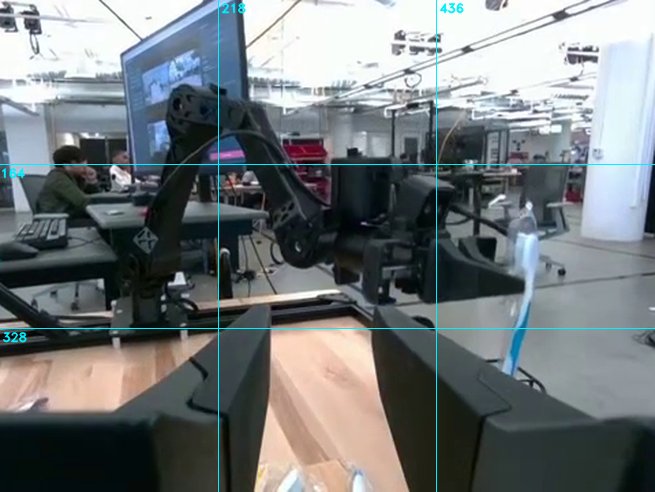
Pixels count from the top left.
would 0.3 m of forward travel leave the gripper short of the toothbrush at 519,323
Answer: No.
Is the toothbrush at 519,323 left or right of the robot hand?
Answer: Right.
